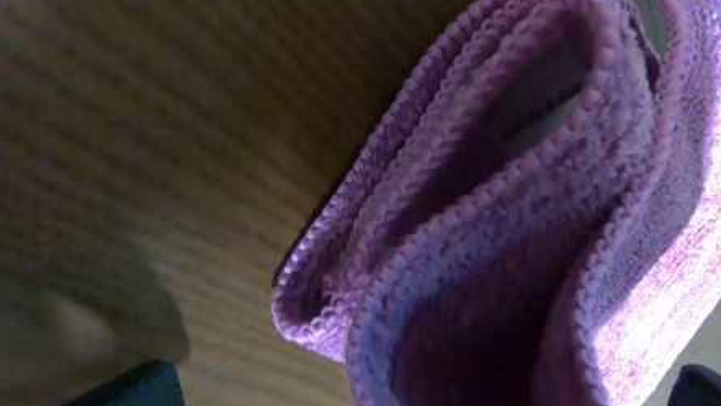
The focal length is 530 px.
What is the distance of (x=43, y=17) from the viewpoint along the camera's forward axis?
0.076 metres

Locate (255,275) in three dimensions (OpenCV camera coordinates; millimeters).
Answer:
(-21, 15, 112)

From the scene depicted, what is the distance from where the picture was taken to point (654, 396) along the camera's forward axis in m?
0.328

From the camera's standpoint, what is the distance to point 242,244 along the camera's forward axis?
0.107 metres

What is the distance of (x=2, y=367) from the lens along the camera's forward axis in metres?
0.091

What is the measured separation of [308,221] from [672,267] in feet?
0.319

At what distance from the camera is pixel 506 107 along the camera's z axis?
0.083 m

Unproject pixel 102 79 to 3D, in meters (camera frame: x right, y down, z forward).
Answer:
(-0.038, -0.018, 0.082)

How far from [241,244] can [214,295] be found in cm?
1.1

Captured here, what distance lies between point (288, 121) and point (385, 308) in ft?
0.135

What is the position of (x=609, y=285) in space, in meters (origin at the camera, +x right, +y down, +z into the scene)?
(0.040, 0.013, 0.081)

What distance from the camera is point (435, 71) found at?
109 mm

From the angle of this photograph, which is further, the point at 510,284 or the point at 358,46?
the point at 358,46

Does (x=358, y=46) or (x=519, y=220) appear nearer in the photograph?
(x=519, y=220)

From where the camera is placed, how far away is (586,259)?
0.251ft

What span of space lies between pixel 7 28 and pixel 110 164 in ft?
0.074

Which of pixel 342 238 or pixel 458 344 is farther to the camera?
pixel 342 238

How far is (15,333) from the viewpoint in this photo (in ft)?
0.296

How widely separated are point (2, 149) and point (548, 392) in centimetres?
8.6

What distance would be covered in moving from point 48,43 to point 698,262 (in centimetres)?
15.8

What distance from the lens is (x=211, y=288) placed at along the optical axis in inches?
4.21
